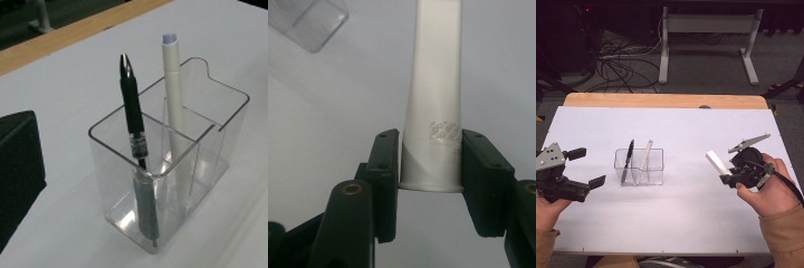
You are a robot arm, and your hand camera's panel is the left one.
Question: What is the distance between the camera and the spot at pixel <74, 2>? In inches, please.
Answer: 88.9 in.

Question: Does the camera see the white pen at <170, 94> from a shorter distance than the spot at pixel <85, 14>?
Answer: Yes.

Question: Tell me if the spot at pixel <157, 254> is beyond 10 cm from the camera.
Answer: Yes.

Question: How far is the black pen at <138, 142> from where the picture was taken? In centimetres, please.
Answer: 21.8 cm.

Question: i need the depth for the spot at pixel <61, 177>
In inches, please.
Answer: 12.0 in.

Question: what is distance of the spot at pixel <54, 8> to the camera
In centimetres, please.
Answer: 216.8 cm.

